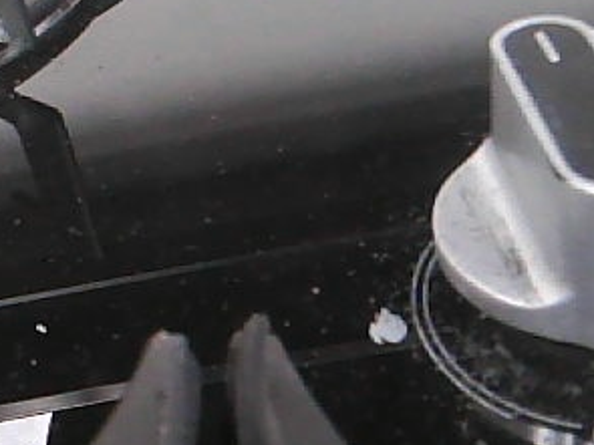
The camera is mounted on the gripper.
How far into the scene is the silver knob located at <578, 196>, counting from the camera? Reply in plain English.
The estimated depth of the silver knob located at <578, 196> from the camera is 12.8 cm.
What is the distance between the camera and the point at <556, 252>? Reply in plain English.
From the lens, the point at <556, 252> is about 13.9 cm away.
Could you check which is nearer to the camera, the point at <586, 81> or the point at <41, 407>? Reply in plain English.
Of the point at <41, 407> and the point at <586, 81>, the one nearer the lens is the point at <586, 81>.
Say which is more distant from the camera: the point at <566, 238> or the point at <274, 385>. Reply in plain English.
Of the point at <566, 238> and the point at <274, 385>, the more distant from the viewpoint is the point at <566, 238>.
